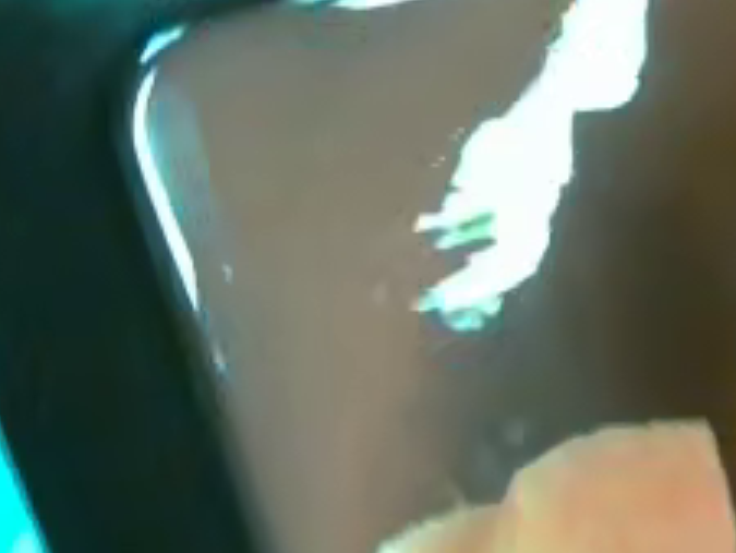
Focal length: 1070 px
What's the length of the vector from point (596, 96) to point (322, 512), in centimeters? 8.3 cm
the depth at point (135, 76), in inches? 6.6 in
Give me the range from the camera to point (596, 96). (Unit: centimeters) 15.0 cm
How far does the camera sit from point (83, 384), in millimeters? 161 mm
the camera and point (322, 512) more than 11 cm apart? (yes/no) Yes
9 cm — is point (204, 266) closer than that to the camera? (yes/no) No
